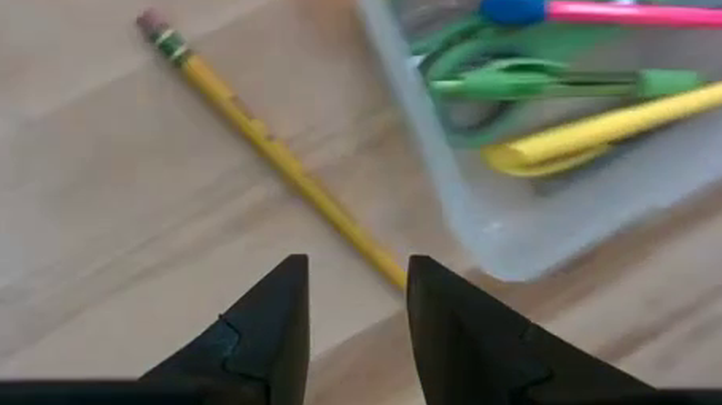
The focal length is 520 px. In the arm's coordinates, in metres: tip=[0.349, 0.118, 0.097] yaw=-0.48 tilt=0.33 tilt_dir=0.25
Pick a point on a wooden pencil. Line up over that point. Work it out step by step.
Wooden pencil: at (269, 150)
Spot straight below the gripper: (284, 211)
Offset right in the picture ≈ -0.006 m
Offset up in the picture ≈ 0.025 m
Picture right, in the arm's axes = (cos(yaw), sin(yaw)) = (cos(-0.48), sin(-0.48)) = (0.887, -0.462)
Picture up, in the arm's axes = (-sin(yaw), cos(yaw)) = (0.462, 0.887)
Move = offset right × picture right + offset up × picture up = -0.006 × (0.887, -0.462) + 0.025 × (0.462, 0.887) = (0.006, 0.025) m
Goal = tip + move = (0.349, 0.118) + (0.006, 0.025) = (0.355, 0.143) m
Length of the move = √(0.006² + 0.025²) = 0.026 m
Lined up before moving (within 0.02 m)? 0.026 ≥ 0.02, so no
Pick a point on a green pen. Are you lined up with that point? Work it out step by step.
Green pen: at (554, 83)
Spot straight below the gripper: (284, 211)
Offset right in the picture ≈ 0.101 m
Offset up in the picture ≈ 0.050 m
Picture right, in the arm's axes = (cos(yaw), sin(yaw)) = (cos(-0.48), sin(-0.48)) = (0.887, -0.462)
Picture up, in the arm's axes = (-sin(yaw), cos(yaw)) = (0.462, 0.887)
Move = offset right × picture right + offset up × picture up = 0.101 × (0.887, -0.462) + 0.050 × (0.462, 0.887) = (0.113, -0.002) m
Goal = tip + move = (0.349, 0.118) + (0.113, -0.002) = (0.462, 0.116) m
Length of the move = √(0.113² + (-0.002)²) = 0.113 m
Lined up (within 0.02 m)? 0.113 ≥ 0.02, so no
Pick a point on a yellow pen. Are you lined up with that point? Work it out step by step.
Yellow pen: at (641, 118)
Spot straight below the gripper: (284, 211)
Offset right in the picture ≈ 0.143 m
Offset up in the picture ≈ 0.037 m
Picture right, in the arm's axes = (cos(yaw), sin(yaw)) = (cos(-0.48), sin(-0.48)) = (0.887, -0.462)
Picture up, in the arm's axes = (-sin(yaw), cos(yaw)) = (0.462, 0.887)
Move = offset right × picture right + offset up × picture up = 0.143 × (0.887, -0.462) + 0.037 × (0.462, 0.887) = (0.144, -0.033) m
Goal = tip + move = (0.349, 0.118) + (0.144, -0.033) = (0.493, 0.085) m
Length of the move = √(0.144² + (-0.033)²) = 0.148 m
Lined up (within 0.02 m)? 0.148 ≥ 0.02, so no
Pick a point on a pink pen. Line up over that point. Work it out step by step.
Pink pen: at (648, 13)
Spot straight below the gripper: (284, 211)
Offset right in the picture ≈ 0.137 m
Offset up in the picture ≈ 0.077 m
Picture right, in the arm's axes = (cos(yaw), sin(yaw)) = (cos(-0.48), sin(-0.48)) = (0.887, -0.462)
Picture up, in the arm's axes = (-sin(yaw), cos(yaw)) = (0.462, 0.887)
Move = offset right × picture right + offset up × picture up = 0.137 × (0.887, -0.462) + 0.077 × (0.462, 0.887) = (0.157, 0.005) m
Goal = tip + move = (0.349, 0.118) + (0.157, 0.005) = (0.506, 0.123) m
Length of the move = √(0.157² + 0.005²) = 0.157 m
Lined up before moving (within 0.02 m)? 0.157 ≥ 0.02, so no
